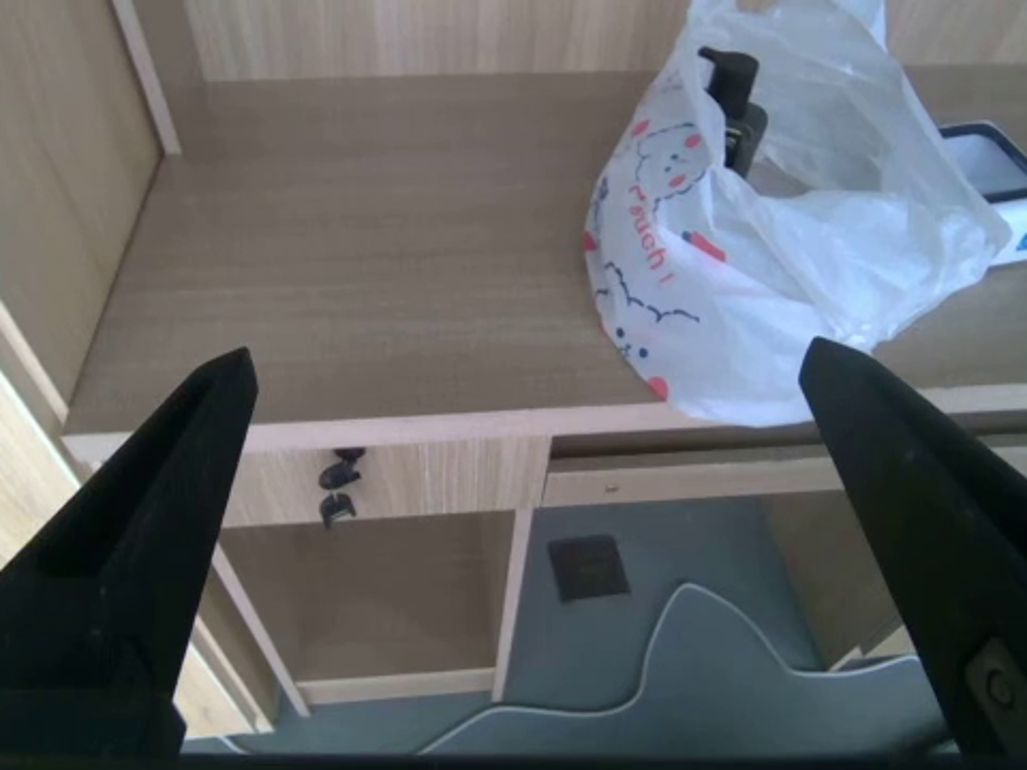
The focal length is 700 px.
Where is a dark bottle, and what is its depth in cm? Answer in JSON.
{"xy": [732, 65], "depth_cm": 50.2}
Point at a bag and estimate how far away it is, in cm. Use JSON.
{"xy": [824, 249], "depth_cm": 36.1}
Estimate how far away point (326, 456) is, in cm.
50.2
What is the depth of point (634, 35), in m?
0.720
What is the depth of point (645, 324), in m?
0.456
